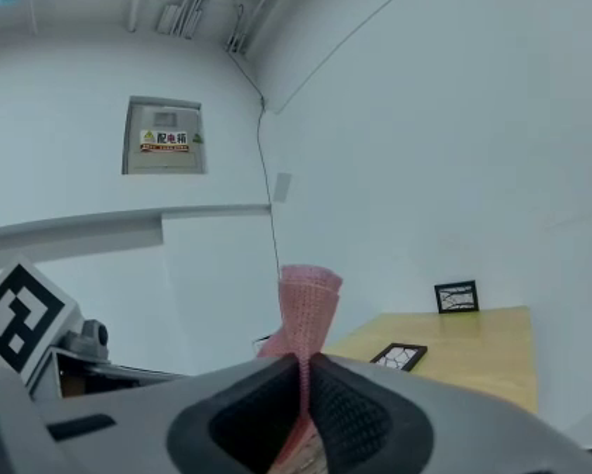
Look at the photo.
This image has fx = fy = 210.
Question: The spot at (165, 229) further away than the pink cloth near (308, 298)? (yes/no)
Answer: yes

Question: Find the distance between the spot at (252, 154) and the camera. I need it in centimetres. No need to be exact.
Answer: 140

Question: I want to know how far the spot at (184, 211) is from the camera. I need it in centimetres. No need to be exact.
Answer: 109

Question: depth from camera for the spot at (228, 355)
I need it in centimetres. No need to be exact.
Answer: 102

Question: How far is the spot at (307, 232) from me, looking through this camera? I need it in centimetres. No need to be exact.
Answer: 127

Question: please estimate depth for the spot at (414, 124)
I need it in centimetres. No need to be exact.
Answer: 72

